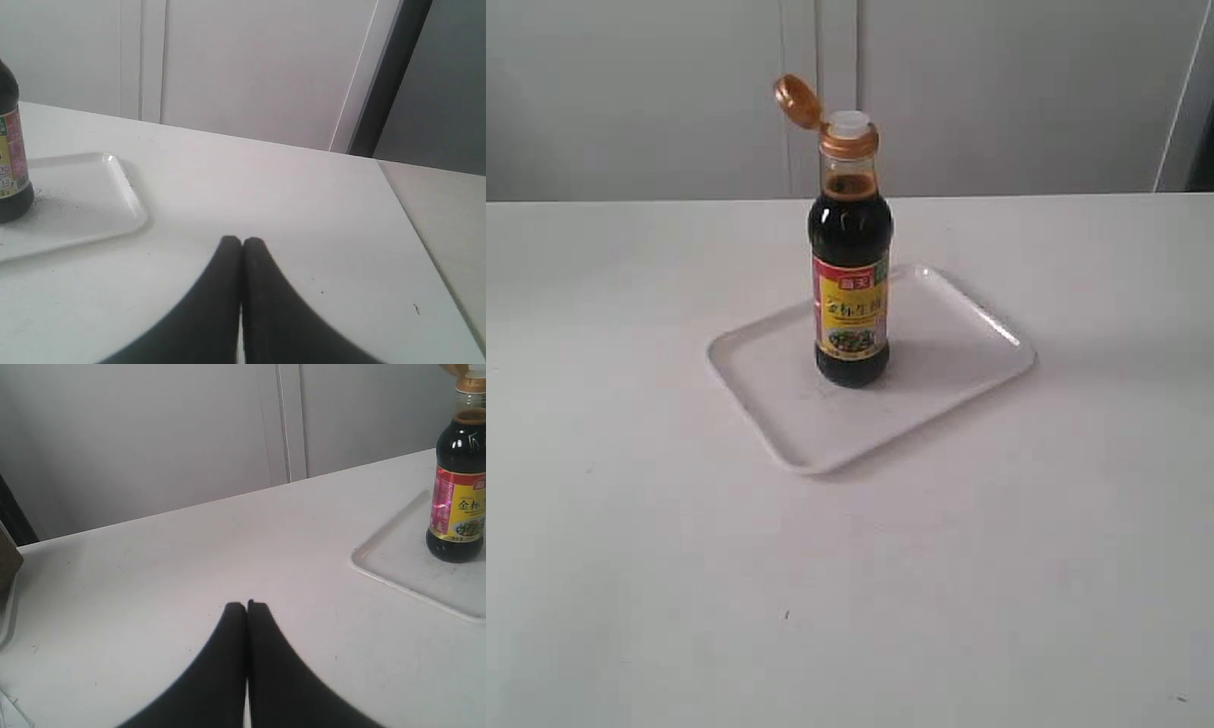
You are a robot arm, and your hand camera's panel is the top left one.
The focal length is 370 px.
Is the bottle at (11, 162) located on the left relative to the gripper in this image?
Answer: yes
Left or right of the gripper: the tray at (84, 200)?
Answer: left
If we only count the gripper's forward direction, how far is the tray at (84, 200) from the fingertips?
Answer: around 34 cm
